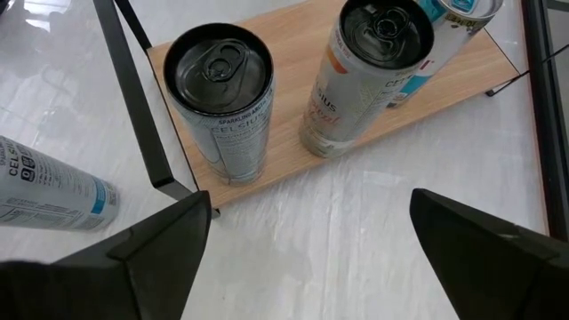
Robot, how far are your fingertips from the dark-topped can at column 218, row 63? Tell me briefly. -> About 89mm.
